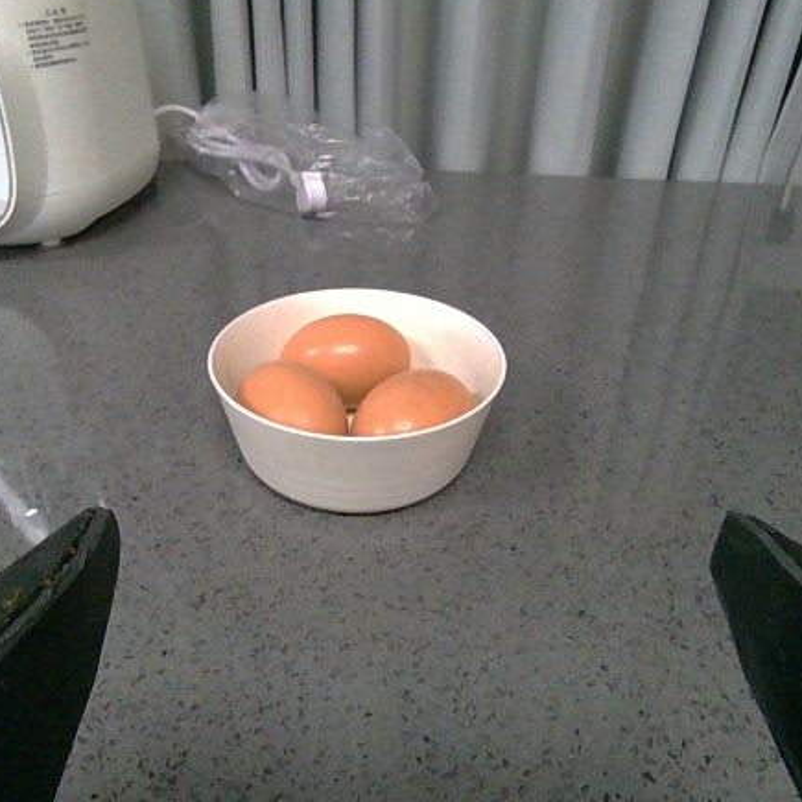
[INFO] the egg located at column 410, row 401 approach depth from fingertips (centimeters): 15
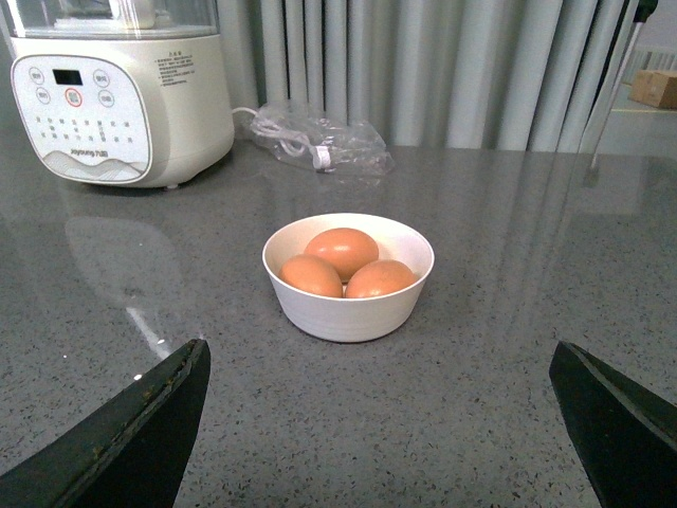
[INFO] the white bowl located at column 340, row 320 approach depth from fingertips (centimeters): 13
